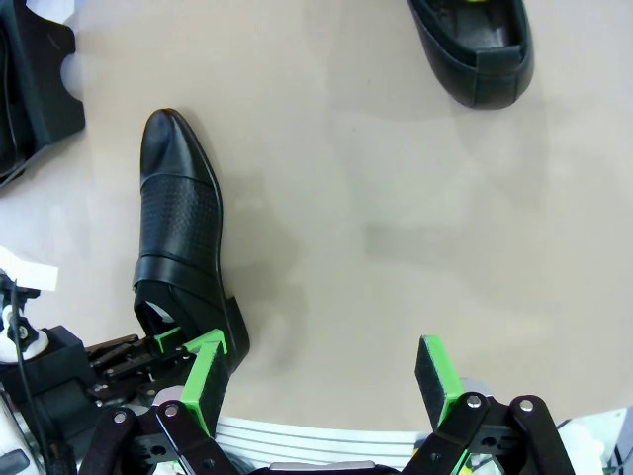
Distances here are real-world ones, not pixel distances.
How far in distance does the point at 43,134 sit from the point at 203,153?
9.16 inches

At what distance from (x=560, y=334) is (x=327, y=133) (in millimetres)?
267

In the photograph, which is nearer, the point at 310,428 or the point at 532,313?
the point at 532,313

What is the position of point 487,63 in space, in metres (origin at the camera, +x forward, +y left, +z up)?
(0.151, -0.086, 0.091)

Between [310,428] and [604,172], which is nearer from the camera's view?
[604,172]

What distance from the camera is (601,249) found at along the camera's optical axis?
8.98 inches

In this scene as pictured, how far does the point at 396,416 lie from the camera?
334 mm

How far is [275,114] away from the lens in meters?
0.30

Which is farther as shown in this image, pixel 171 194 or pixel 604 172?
pixel 171 194

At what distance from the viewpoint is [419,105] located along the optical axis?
0.26 metres

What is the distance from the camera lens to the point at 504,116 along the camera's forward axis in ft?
0.77

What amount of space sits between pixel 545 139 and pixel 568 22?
0.10 metres

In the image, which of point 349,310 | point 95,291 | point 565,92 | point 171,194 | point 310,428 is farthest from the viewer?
point 95,291

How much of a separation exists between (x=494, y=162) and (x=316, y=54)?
0.17 metres

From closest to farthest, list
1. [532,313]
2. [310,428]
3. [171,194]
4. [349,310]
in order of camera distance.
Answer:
[532,313], [171,194], [349,310], [310,428]

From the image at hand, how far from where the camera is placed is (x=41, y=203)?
0.47 metres

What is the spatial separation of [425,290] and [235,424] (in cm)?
30.9

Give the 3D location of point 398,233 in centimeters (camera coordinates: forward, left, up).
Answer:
(28.8, -6.6, 1.0)

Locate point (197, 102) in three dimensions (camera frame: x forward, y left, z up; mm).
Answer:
(320, 117, 139)

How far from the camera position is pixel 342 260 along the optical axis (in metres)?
0.31

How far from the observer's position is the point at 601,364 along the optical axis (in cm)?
24.6

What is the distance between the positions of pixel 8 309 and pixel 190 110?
0.25 m

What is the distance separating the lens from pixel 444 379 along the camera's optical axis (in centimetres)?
10.7
